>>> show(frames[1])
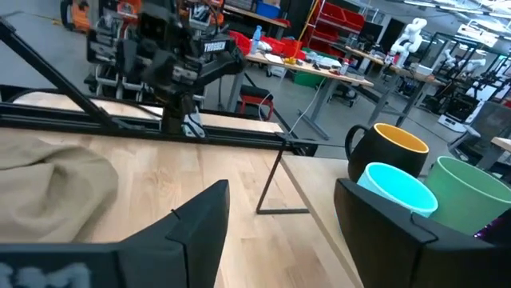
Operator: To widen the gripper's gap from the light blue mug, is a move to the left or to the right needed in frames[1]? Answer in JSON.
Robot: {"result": "left"}
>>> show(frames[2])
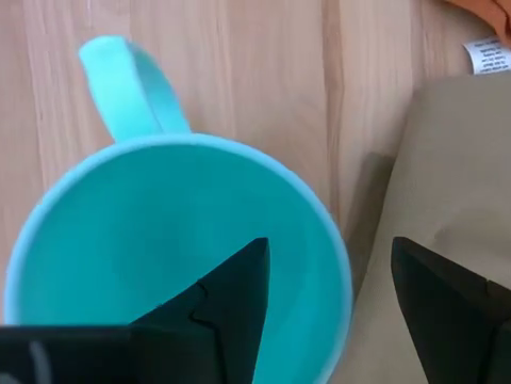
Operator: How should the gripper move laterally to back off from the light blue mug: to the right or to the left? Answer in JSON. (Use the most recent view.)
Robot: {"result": "right"}
